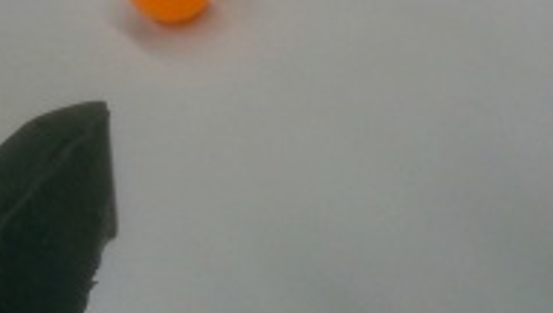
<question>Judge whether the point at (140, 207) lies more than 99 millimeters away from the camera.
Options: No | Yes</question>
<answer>Yes</answer>
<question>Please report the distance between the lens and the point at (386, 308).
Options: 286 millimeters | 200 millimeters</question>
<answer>200 millimeters</answer>
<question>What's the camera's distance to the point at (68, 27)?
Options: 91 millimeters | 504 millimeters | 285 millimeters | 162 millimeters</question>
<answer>285 millimeters</answer>
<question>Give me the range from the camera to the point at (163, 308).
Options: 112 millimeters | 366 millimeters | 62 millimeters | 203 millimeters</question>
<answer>203 millimeters</answer>
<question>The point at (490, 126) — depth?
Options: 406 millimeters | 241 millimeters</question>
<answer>241 millimeters</answer>
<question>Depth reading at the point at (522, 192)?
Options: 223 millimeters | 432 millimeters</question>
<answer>223 millimeters</answer>
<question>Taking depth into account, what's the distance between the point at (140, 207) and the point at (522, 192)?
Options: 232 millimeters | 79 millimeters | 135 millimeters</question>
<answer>135 millimeters</answer>
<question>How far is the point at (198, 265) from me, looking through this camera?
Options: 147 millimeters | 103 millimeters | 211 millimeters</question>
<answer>211 millimeters</answer>
